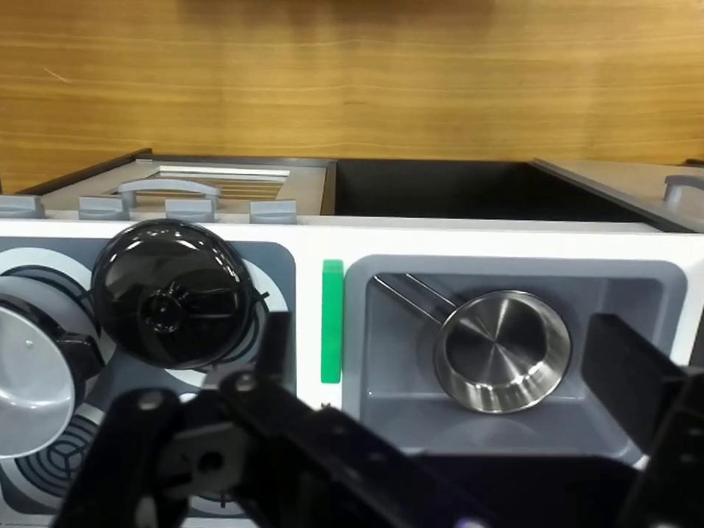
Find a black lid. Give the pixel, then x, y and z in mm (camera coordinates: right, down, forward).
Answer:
[166,287], at (-136, 17, 394)

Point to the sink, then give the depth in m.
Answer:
(517,265), 0.402 m

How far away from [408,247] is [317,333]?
0.326 feet

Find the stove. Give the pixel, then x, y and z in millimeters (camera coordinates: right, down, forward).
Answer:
(280,260), at (-53, -2, 400)

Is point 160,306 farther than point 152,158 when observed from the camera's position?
No

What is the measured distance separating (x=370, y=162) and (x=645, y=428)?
28.53 inches

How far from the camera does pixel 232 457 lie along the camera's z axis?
115mm

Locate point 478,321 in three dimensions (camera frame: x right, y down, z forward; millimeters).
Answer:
(114, 52, 488)

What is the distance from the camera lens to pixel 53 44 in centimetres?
82.4

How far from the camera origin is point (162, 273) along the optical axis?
15.44 inches

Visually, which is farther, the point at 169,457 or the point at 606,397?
the point at 606,397

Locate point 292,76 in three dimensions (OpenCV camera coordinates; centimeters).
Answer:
(-9.4, -29.5, 84.5)

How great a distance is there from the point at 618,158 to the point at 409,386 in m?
0.621

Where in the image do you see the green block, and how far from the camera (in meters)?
(332, 322), 0.411 meters

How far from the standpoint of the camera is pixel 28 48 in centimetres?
82.6

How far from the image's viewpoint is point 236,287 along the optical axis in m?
0.396

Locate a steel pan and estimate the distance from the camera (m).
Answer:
[496,345], 0.498 m

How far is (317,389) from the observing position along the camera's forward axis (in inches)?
17.37

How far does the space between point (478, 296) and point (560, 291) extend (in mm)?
75

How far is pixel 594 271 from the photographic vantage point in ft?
1.301

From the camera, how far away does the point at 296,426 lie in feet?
0.308

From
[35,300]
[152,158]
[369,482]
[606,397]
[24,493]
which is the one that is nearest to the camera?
[369,482]
